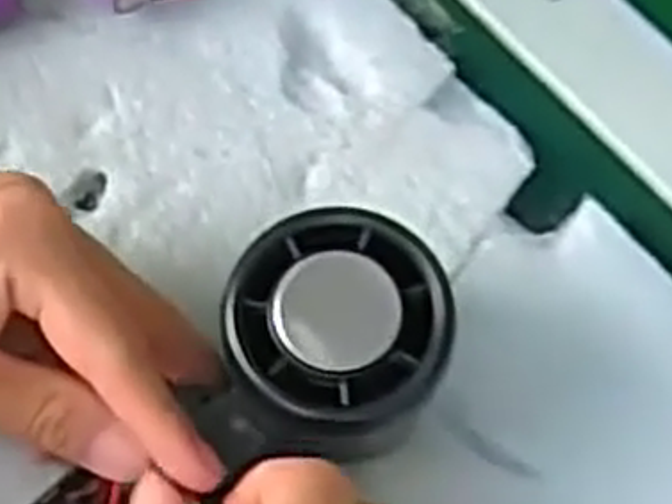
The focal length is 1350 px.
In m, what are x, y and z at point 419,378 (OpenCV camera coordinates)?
(0.019, 0.030, 0.326)

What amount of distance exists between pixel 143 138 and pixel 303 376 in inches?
4.56

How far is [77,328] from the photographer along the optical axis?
32.0cm

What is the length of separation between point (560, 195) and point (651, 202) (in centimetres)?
2.9

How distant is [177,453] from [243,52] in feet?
0.490

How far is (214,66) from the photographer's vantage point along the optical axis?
42.0 centimetres

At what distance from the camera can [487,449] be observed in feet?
1.237

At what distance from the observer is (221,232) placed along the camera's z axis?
0.396 metres

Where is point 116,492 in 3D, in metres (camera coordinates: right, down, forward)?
(-0.055, 0.060, 0.334)

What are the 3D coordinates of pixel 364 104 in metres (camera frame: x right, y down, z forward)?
(0.008, -0.045, 0.421)

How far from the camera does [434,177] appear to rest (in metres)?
0.405

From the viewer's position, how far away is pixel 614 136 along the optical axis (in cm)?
43.4

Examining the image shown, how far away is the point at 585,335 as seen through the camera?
39.3 cm

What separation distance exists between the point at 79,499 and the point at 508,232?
0.148 metres

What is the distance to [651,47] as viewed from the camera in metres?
0.449

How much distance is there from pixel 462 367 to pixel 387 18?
121mm

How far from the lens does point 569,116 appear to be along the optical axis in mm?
434

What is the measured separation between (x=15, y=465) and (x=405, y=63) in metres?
0.173
